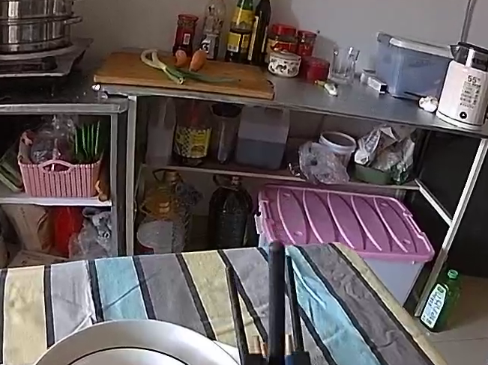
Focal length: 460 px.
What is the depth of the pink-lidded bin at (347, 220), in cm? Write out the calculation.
Actual size ≈ 58.1 cm
Edges: (259, 192), (426, 263)
Size in pixels = √((426 − 259)² + (263 − 192)²) = 181 px
Distance from the camera = focal length × actual size ÷ size in pixels = 460 × 58.1 ÷ 181 = 147.7 cm
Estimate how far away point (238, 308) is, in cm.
46.5
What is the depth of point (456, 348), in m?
1.51
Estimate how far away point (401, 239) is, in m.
1.42
